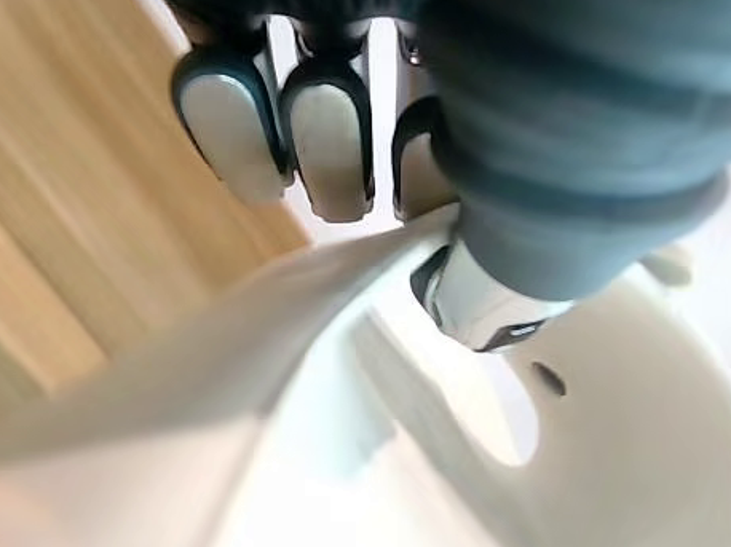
<question>I want to know how far the spot at column 50, row 546 is from the camera.
1: 109 millimeters
2: 61 millimeters</question>
<answer>1: 109 millimeters</answer>
<question>I want to know how far the spot at column 275, row 326 is from the camera.
1: 595 millimeters
2: 115 millimeters
3: 344 millimeters
4: 199 millimeters</question>
<answer>2: 115 millimeters</answer>
<question>I want to know how far the spot at column 289, row 405 is from the camera.
1: 257 millimeters
2: 114 millimeters
3: 172 millimeters</question>
<answer>2: 114 millimeters</answer>
<question>I want to know how far the spot at column 257, row 514 is from the camera.
1: 118 millimeters
2: 361 millimeters
3: 207 millimeters</question>
<answer>1: 118 millimeters</answer>
<question>I want to know how far the spot at column 454, row 158 is from the camera.
1: 25 millimeters
2: 41 millimeters
3: 67 millimeters</question>
<answer>3: 67 millimeters</answer>
<question>I want to know how far the spot at column 364, row 345 is from the camera.
1: 151 millimeters
2: 284 millimeters</question>
<answer>1: 151 millimeters</answer>
<question>I'd like to know the distance between the spot at column 289, row 405 and the spot at column 364, row 345.
1: 42 millimeters
2: 19 millimeters</question>
<answer>1: 42 millimeters</answer>
<question>What's the camera's distance to the spot at column 375, row 289?
1: 410 millimeters
2: 98 millimeters
3: 200 millimeters
4: 48 millimeters</question>
<answer>2: 98 millimeters</answer>
